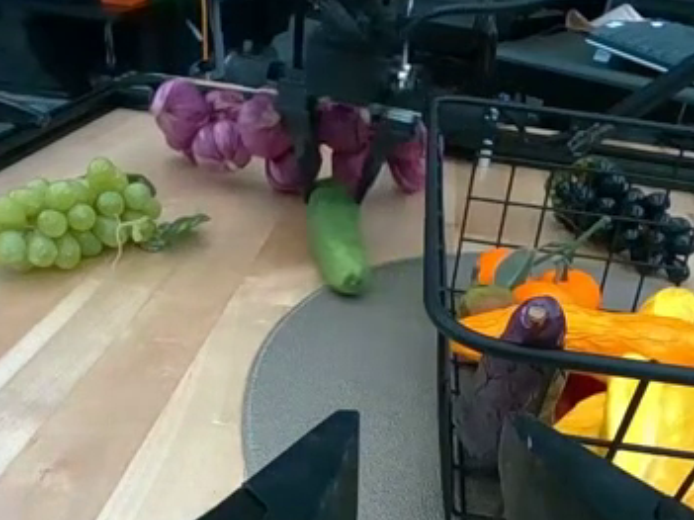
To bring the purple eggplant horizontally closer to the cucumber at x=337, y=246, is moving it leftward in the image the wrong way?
no

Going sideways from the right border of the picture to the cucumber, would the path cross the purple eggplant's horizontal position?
yes

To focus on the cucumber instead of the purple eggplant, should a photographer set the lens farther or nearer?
farther

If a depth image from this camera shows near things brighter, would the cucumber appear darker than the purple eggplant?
yes

